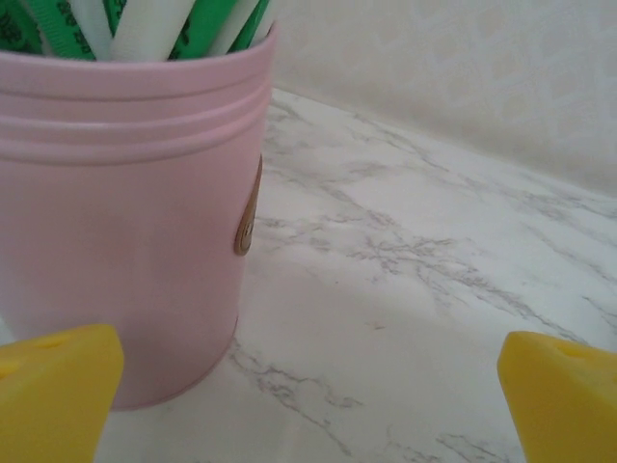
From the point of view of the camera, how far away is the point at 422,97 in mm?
443

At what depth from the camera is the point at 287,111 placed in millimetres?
412

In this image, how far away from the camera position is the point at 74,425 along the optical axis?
0.254 ft

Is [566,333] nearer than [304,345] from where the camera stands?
No

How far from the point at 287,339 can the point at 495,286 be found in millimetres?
164

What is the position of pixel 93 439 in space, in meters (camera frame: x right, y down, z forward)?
(-0.048, 0.048, 0.085)

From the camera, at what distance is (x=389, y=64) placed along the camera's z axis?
16.96 inches

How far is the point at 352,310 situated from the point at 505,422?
10.2 cm

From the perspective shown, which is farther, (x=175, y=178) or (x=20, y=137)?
(x=175, y=178)

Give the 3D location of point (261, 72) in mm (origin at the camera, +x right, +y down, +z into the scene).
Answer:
(-13, -44, 105)

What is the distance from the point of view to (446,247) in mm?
300

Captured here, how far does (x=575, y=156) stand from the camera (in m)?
0.431

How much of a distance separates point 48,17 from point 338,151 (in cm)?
28.8

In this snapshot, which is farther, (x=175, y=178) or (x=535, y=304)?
(x=535, y=304)

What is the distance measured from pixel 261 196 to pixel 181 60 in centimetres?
21.8

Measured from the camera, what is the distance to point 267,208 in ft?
0.952

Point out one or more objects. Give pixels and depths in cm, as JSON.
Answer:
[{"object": "marble table", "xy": [434, 289], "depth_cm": 26.4}]

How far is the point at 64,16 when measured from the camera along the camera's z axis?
0.106 meters
